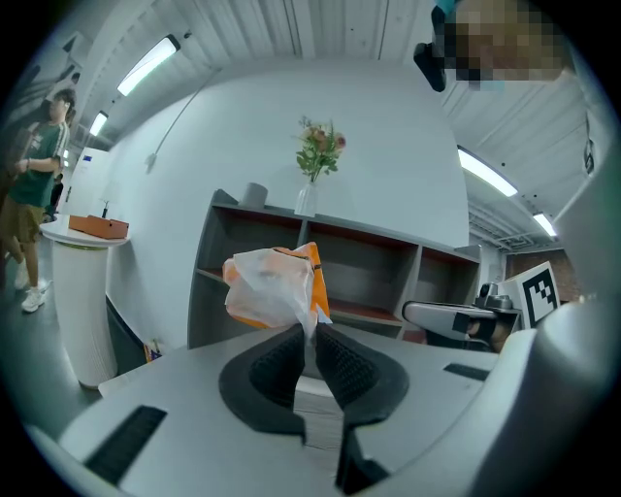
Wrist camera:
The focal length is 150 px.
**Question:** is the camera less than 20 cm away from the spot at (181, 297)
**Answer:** no

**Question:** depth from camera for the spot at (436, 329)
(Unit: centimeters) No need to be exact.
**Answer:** 13

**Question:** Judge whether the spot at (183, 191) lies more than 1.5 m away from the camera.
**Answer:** no

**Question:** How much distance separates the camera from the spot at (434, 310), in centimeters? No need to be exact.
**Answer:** 13

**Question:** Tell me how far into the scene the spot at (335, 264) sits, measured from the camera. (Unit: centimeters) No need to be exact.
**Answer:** 48

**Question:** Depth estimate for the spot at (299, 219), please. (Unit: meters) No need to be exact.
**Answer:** 0.38

